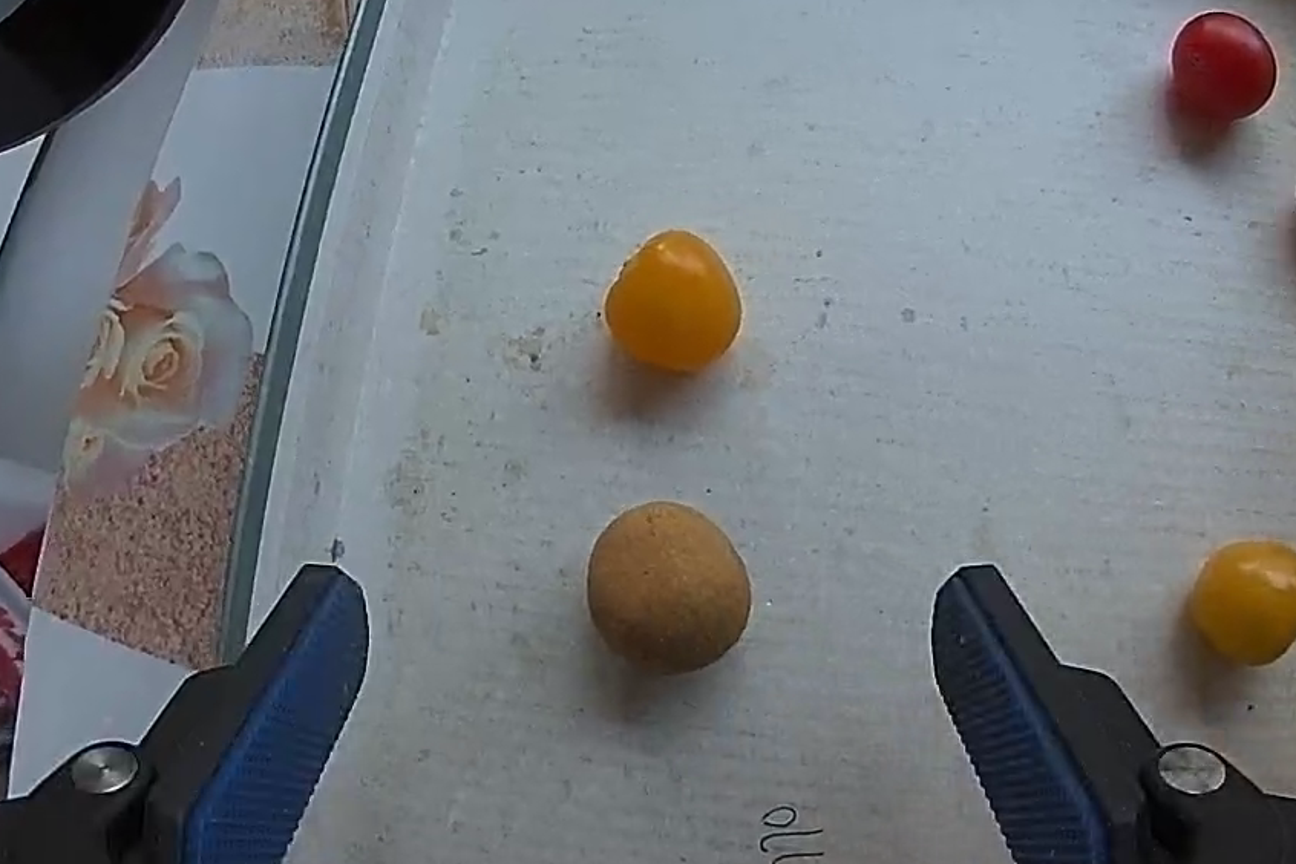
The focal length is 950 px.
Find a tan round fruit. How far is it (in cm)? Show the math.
Pixel: (668, 584)
Edge pixels: (668, 501), (668, 671)
Size in pixels = 671 − 501 = 170 px
Actual size ≈ 2.6 cm
Distance = focal length × actual size / size in pixels = 950 × 2.6 / 170 = 14.5 cm
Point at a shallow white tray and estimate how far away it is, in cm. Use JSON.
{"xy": [838, 3], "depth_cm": 18.5}
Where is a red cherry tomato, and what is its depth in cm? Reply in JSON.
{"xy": [1221, 58], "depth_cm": 15.8}
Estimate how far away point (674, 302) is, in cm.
15.0
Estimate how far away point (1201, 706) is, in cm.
13.9
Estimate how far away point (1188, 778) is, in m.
0.07
